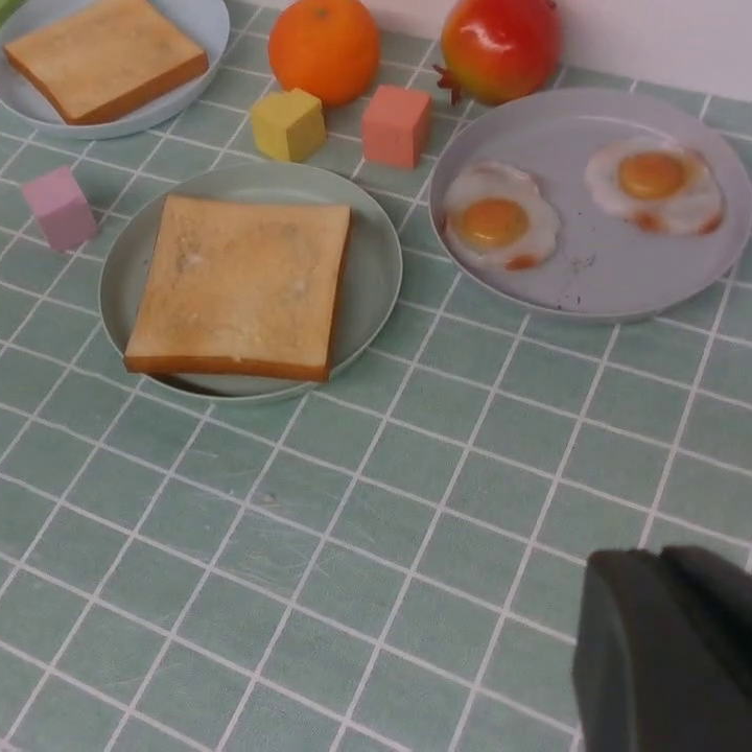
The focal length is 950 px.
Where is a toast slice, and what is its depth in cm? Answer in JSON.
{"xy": [236, 314], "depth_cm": 53.4}
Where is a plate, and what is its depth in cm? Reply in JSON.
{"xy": [621, 273], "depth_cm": 56.0}
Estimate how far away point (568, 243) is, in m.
0.577
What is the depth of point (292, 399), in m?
0.545
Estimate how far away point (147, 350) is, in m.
0.538
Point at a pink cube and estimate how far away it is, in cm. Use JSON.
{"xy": [60, 207], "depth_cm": 59.6}
